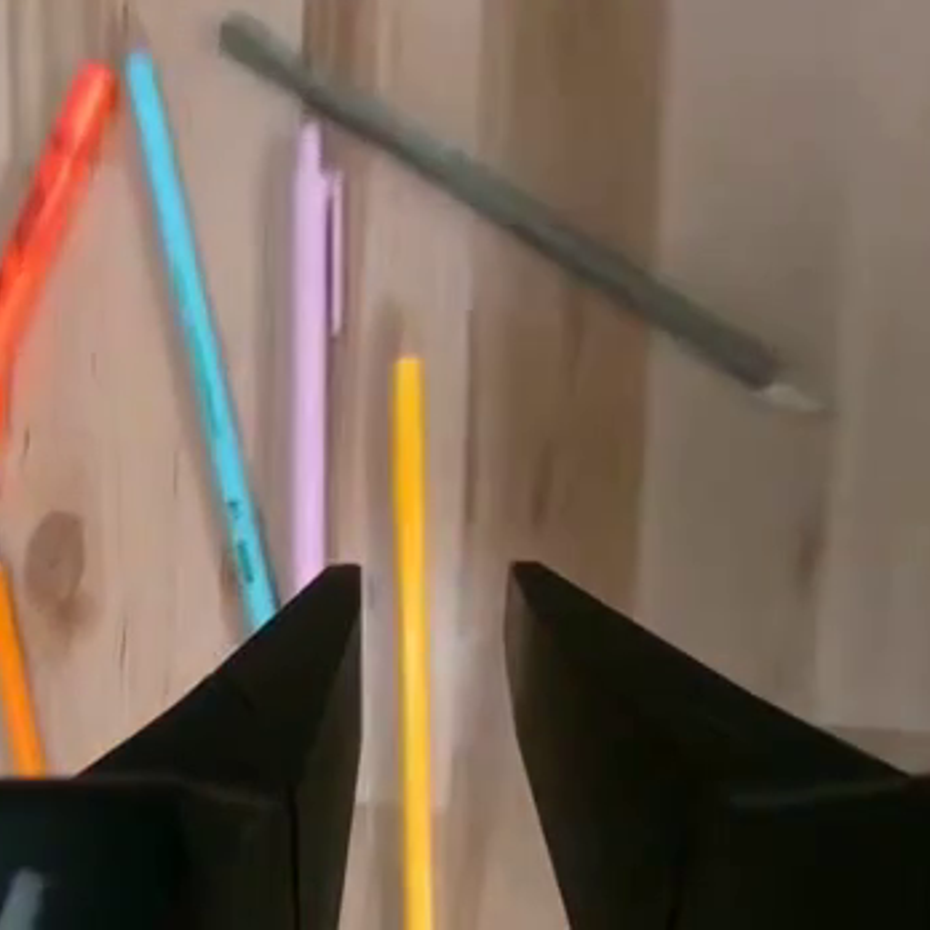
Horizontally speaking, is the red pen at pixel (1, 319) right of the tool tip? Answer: No
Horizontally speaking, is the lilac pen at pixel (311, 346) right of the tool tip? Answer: No
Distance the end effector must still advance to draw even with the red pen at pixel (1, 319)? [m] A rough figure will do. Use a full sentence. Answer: Only counting the approach direction, the red pen at pixel (1, 319) is forward of the fingertip plane by 0.13 m.
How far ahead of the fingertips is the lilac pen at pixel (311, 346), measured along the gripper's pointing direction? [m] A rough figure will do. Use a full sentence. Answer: Along where the gripper points, the separation between its tips and the lilac pen at pixel (311, 346) is 0.12 m.
